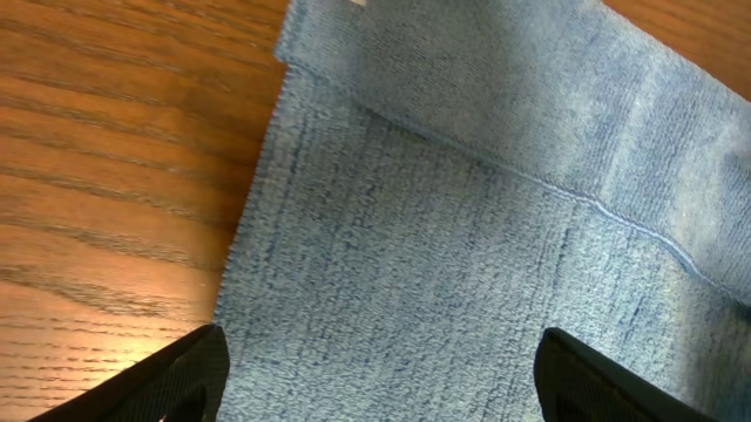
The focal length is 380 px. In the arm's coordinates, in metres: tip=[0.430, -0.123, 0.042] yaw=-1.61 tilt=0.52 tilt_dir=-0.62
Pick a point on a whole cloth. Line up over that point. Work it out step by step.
Whole cloth: at (501, 189)
Where the gripper would land: (335, 297)
Error right in the image ≈ 0.071 m
Error up in the image ≈ 0.043 m
Image right, in the arm's axes = (cos(yaw), sin(yaw)) = (cos(-1.61), sin(-1.61)) = (-0.039, -0.999)
Image up, in the arm's axes = (-sin(yaw), cos(yaw)) = (0.999, -0.039)
Move = error right * image right + error up * image up = 0.071 * (-0.039, -0.999) + 0.043 * (0.999, -0.039) = (0.040, -0.073) m
Target = tip + move = (0.430, -0.123) + (0.040, -0.073) = (0.470, -0.196) m
Length of the move = sqrt(0.040^2 + (-0.073)^2) = 0.083 m
Lined up before the move (within 0.02 m)? 0.083 >= 0.02, so no
